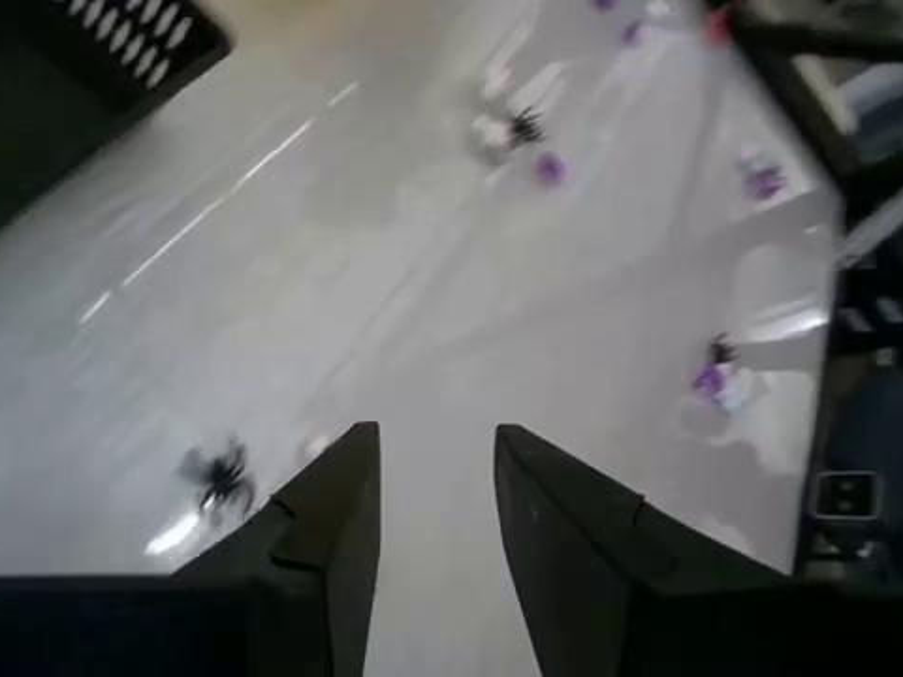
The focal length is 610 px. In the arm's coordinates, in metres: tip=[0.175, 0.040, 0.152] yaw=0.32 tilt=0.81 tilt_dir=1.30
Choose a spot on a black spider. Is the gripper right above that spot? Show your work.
Black spider: at (222, 476)
Where the gripper would land: (207, 495)
Offset right in the picture ≈ 0.005 m
Offset up in the picture ≈ 0.007 m
Picture right, in the arm's axes = (cos(yaw), sin(yaw)) = (cos(0.32), sin(0.32)) = (0.949, 0.315)
Picture up, in the arm's axes = (-sin(yaw), cos(yaw)) = (-0.315, 0.949)
Move = offset right × picture right + offset up × picture up = 0.005 × (0.949, 0.315) + 0.007 × (-0.315, 0.949) = (0.003, 0.008) m
New position = tip + move = (0.175, 0.040) + (0.003, 0.008) = (0.178, 0.048) m
Length of the move = √(0.003² + 0.008²) = 0.009 m
Lined up (within 0.02 m)? 0.009 < 0.02, so yes
